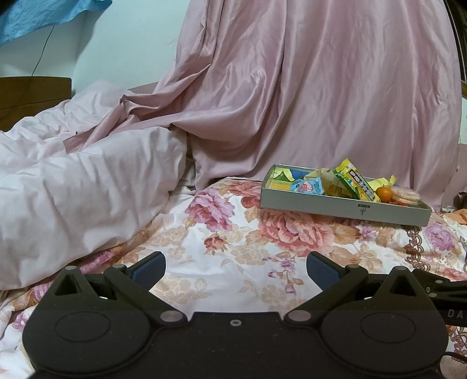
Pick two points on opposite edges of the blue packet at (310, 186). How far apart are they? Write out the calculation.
Real size: about 6.4 cm
Endpoints: (290, 186), (322, 186)
Apparent size = 322 - 290 = 32 px
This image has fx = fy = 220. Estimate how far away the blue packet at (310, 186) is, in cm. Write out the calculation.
Distance = focal length * real size / apparent size = 220 * 6.4 / 32 = 44.0 cm
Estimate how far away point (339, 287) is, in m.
0.07
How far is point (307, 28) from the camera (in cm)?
48.6
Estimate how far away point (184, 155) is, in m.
0.51
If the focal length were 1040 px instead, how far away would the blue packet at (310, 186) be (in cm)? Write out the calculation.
Distance = focal length * real size / apparent size = 1040 * 6.4 / 32 = 208.0 cm
